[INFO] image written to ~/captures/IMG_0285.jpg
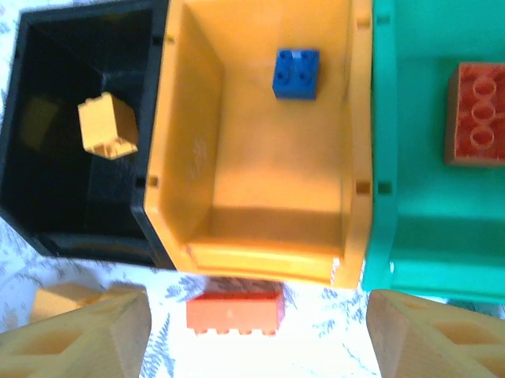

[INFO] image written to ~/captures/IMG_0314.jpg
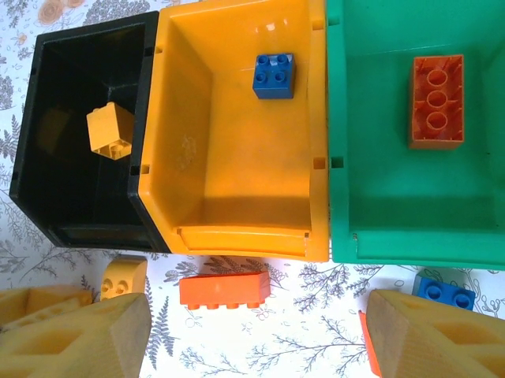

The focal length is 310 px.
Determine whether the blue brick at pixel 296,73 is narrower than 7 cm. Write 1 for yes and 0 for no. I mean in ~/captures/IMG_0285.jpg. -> 1
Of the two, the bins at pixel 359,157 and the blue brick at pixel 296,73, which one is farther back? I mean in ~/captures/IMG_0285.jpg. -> The blue brick is further.
